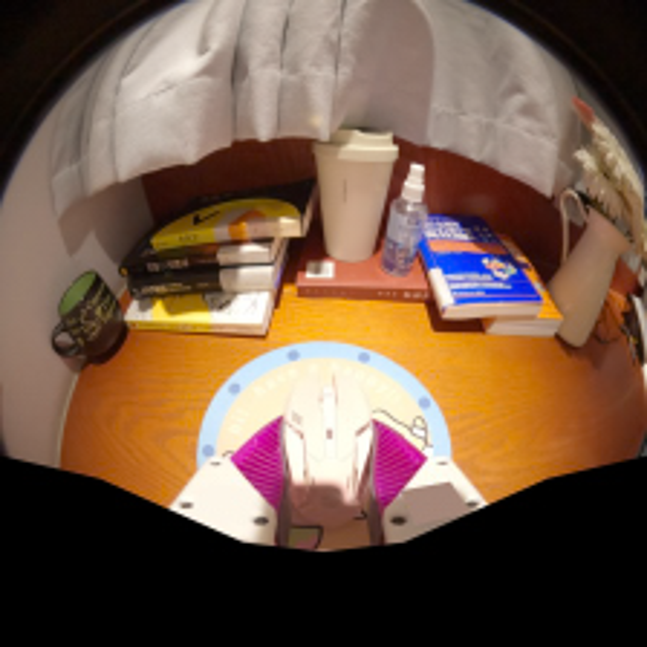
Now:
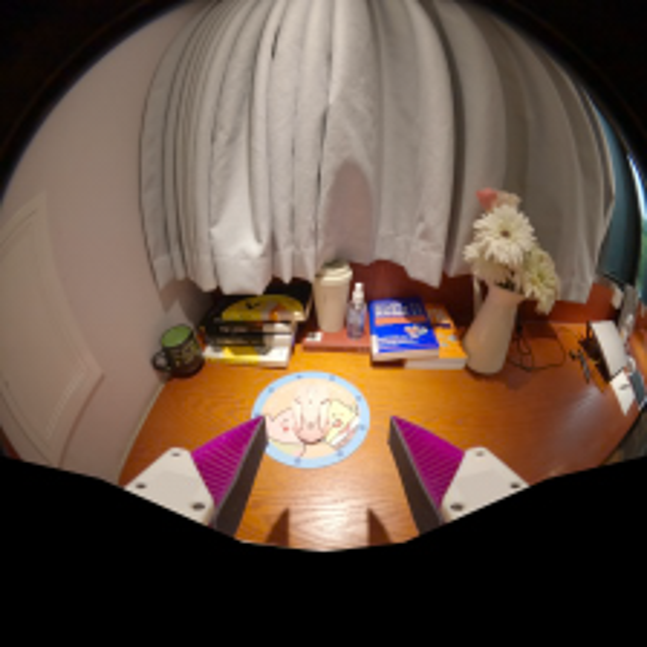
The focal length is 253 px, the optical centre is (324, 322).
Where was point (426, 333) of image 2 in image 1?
[516, 274]
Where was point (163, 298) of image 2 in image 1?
[65, 233]
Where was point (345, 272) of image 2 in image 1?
[387, 143]
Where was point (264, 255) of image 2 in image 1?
[208, 72]
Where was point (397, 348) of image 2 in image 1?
[482, 295]
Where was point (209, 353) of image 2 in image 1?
[132, 315]
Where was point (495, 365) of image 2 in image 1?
[584, 333]
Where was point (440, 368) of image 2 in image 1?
[532, 334]
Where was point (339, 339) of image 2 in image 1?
[368, 275]
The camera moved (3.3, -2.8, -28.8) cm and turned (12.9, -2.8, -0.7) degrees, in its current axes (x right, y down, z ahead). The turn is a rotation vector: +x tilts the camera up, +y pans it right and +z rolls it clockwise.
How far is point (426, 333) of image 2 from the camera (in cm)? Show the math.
Same point in image 1: (516, 274)
Lens distortion: too large to triangulate
Estimated depth: about 53.3 cm
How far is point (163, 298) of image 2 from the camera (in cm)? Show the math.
Same point in image 1: (65, 233)
Lens distortion: too large to triangulate
Estimated depth: about 50.0 cm
